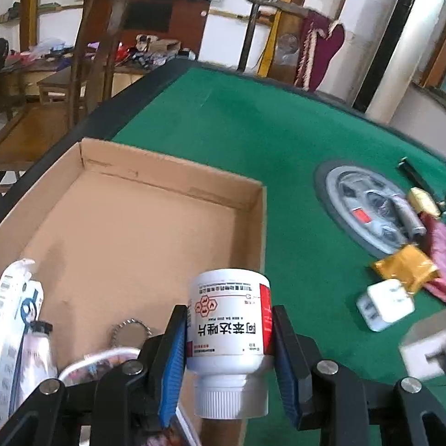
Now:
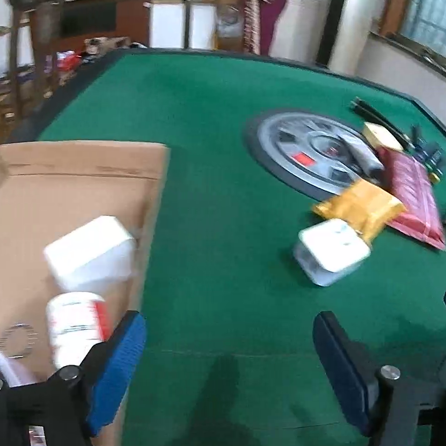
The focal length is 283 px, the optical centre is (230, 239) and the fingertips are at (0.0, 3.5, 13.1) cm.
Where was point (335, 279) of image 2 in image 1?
[385, 327]
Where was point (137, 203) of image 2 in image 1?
[229, 232]
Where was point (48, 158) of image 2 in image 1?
[133, 164]
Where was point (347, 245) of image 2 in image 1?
[400, 301]
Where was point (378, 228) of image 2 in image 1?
[418, 288]
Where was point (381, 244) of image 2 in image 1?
[417, 301]
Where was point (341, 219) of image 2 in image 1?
[396, 279]
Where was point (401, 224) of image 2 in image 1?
[433, 286]
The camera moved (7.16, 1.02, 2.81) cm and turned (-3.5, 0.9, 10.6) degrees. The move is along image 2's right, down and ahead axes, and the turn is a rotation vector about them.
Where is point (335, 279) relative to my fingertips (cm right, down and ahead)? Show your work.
Same point in image 1: (385, 327)
Lens distortion: too large to triangulate
Estimated depth ≈ 20.5 cm
Right of the camera ≈ 8.1 cm
Down from the camera ≈ 3.0 cm
From the fingertips = (right, down, depth) - fingertips = (8.1, 3.0, 20.5) - (0.0, 3.5, 13.1) = (8.1, -0.5, 7.4) cm
Between the fingers? no
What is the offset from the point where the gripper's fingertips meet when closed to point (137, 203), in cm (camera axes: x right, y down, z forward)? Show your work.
Same point in image 1: (229, 232)
Lens distortion: small
With the camera's turn undone = (229, 232) rotated by (3.5, -0.9, -10.6) degrees = (222, 215)
Shift in x = 222 - 137 = 85 px
Pixels from centre = 222 - 230 = -8 px
Depth = (focal length * move right - pixels from centre * move ahead) / shift = (283 * 7.16 - (-8) * 2.81) / 85 = (2026.28 - (-22.48)) / 85 = 2048.76 / 85 = 24.1 cm
Right of the camera ≈ -8.3 cm
Down from the camera ≈ -3.3 cm
From the fingertips = (right, down, depth) - fingertips = (-8.3, -3.3, 24.1) - (0.0, 3.5, 13.1) = (-8.3, -6.8, 11.0) cm
Between the fingers? no
